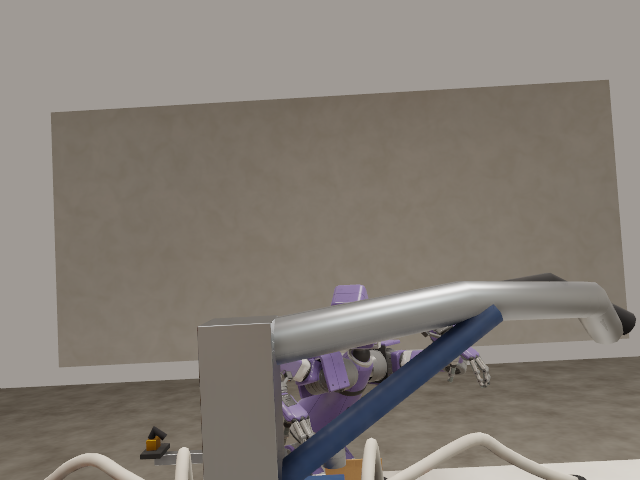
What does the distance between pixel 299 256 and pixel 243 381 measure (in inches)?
305.62

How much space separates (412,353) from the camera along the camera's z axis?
2074mm

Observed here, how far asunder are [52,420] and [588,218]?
26.322 ft

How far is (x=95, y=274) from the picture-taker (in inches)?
334.78

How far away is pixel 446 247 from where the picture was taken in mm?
8418

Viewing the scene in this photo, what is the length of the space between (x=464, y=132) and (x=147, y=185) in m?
5.266

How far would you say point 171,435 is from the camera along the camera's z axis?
4.663 metres

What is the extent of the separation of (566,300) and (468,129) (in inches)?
317.38

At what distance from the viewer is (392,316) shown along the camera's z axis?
0.787m

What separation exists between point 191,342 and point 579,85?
7578mm

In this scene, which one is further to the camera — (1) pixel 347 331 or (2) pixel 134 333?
(2) pixel 134 333

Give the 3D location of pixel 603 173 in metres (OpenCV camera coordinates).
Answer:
(4.591, -1.077, 8.423)

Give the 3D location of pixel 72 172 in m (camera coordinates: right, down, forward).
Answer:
(-4.084, -1.114, 8.582)

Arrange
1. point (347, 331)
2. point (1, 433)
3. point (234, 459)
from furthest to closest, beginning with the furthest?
point (1, 433), point (347, 331), point (234, 459)

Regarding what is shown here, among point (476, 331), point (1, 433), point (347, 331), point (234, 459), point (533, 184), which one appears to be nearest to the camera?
point (234, 459)

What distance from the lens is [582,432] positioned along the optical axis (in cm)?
418.1

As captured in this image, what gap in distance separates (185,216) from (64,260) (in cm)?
211.1

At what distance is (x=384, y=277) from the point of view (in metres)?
8.416

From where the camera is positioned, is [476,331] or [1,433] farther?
[1,433]

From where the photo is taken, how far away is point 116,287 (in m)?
8.488

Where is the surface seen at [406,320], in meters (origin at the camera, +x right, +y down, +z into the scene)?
(0.132, 0.123, 0.794)

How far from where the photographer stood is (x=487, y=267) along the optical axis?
8.393m
